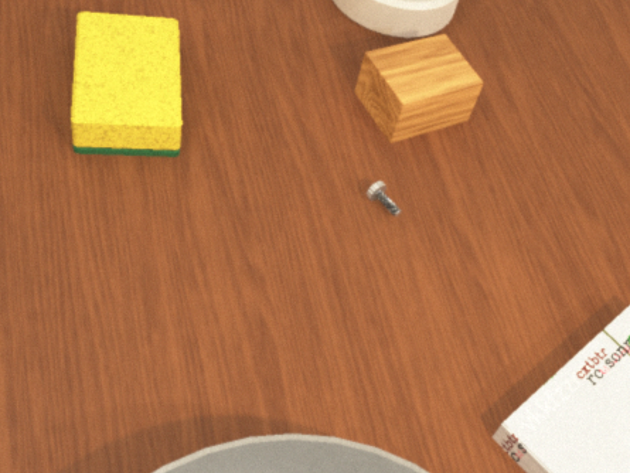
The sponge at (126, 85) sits 58.2 centimetres from the camera.
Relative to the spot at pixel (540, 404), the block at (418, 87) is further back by 10.9 centimetres.
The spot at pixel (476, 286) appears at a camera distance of 57.1 centimetres.
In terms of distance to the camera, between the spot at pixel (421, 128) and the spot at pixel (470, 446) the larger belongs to the spot at pixel (421, 128).
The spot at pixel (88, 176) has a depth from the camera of 57.5 centimetres.
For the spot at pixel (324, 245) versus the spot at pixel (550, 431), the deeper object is the spot at pixel (324, 245).
